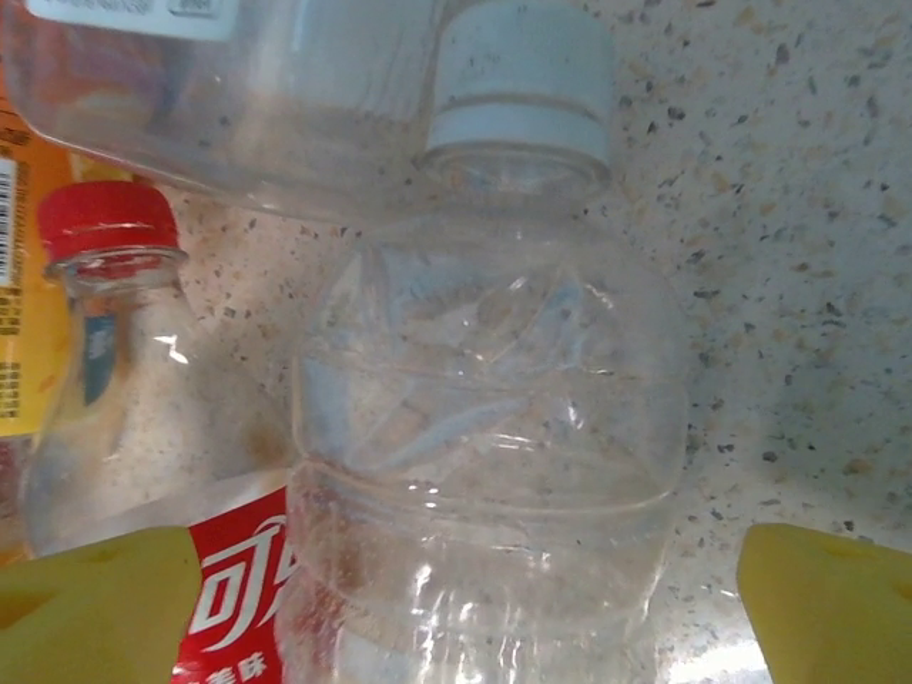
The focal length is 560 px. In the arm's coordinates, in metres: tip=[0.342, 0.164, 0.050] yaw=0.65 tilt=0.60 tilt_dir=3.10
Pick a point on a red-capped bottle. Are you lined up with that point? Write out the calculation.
Red-capped bottle: pixel (130, 386)
Where the gripper would land if lowered straight down: (545, 485)
Offset right in the image ≈ -0.146 m
Offset up in the image ≈ 0.014 m
Image right, in the arm's axes = (cos(yaw), sin(yaw)) = (cos(0.65), sin(0.65)) = (0.796, 0.605)
Image up, in the arm's axes = (-sin(yaw), cos(yaw)) = (-0.605, 0.796)
Move = offset right × image right + offset up × image up = -0.146 × (0.796, 0.605) + 0.014 × (-0.605, 0.796) = (-0.125, -0.077) m
New position = tip + move = (0.342, 0.164) + (-0.125, -0.077) = (0.217, 0.087) m
Length of the move = √((-0.125)² + (-0.077)²) = 0.147 m
Lined up (within 0.02 m)? 0.147 ≥ 0.02, so no
